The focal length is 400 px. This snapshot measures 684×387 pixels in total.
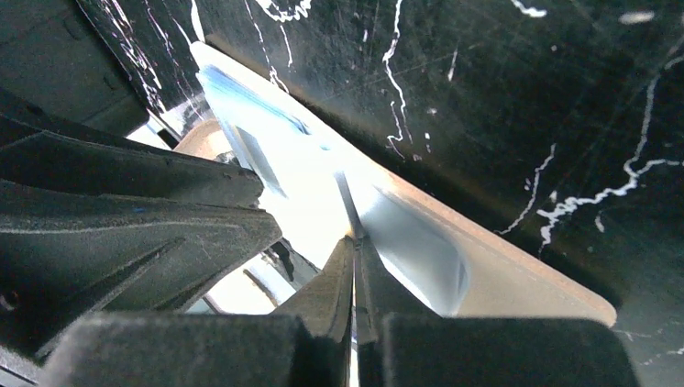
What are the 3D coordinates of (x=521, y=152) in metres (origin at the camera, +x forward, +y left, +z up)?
(0.069, -0.032, 0.007)

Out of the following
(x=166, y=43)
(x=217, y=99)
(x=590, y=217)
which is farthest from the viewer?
(x=166, y=43)

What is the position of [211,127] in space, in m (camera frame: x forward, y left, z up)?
(0.188, 0.061, 0.031)

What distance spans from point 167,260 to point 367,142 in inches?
3.05

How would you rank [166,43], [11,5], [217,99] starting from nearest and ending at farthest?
1. [217,99]
2. [166,43]
3. [11,5]

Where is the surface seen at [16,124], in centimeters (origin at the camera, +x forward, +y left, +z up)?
(12.6, 10.0, 2.1)

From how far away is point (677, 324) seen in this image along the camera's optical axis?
0.067 meters

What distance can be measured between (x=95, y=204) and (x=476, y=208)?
0.105 metres

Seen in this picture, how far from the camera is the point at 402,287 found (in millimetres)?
93

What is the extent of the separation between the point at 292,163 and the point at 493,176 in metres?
0.076

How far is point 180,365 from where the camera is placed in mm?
31

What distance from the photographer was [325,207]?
140 millimetres

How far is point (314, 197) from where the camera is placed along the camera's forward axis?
142mm

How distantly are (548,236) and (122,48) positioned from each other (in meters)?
0.302

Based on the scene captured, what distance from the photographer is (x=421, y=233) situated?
10.6cm

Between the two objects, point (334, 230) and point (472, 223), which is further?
point (334, 230)

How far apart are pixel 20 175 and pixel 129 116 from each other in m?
0.272

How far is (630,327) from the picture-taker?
7.6 cm

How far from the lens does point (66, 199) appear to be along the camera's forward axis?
112mm

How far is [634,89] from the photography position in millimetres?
48

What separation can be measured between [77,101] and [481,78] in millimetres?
366

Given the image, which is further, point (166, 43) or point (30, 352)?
point (166, 43)

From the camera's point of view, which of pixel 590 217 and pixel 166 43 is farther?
pixel 166 43
